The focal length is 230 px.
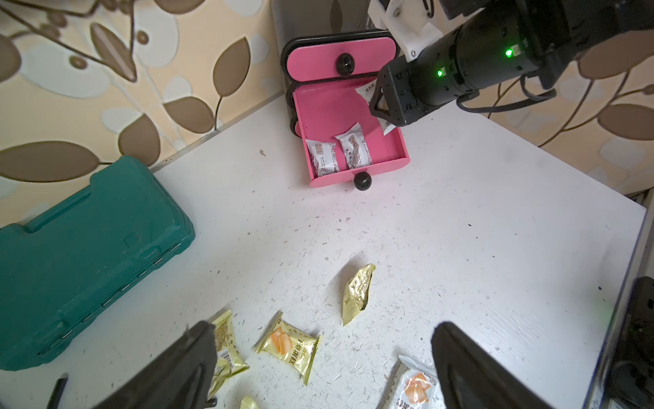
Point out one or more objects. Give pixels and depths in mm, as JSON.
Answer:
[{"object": "black hex key", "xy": [56, 391], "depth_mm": 279}, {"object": "yellow cookie", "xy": [288, 348], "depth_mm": 293}]

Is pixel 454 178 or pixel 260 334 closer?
pixel 260 334

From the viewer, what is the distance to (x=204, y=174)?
444mm

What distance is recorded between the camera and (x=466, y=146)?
1.611 ft

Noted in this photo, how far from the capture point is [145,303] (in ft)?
1.091

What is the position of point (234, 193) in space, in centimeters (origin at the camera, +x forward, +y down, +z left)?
(42.4, -1.7, 17.0)

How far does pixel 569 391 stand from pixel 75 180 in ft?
2.597

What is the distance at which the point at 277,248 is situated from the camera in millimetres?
374

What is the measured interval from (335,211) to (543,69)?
0.301m

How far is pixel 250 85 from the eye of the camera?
518mm

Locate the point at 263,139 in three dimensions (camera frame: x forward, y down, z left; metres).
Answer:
(0.490, -0.127, 0.134)

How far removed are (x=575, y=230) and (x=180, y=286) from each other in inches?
26.27

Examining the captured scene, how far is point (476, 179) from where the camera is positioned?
1.477 feet

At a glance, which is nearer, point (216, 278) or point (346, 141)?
point (216, 278)

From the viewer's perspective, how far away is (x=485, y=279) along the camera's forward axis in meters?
0.358

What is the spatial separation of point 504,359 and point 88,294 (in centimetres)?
55.2

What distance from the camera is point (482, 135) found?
508 mm

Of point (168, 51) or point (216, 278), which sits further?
point (168, 51)
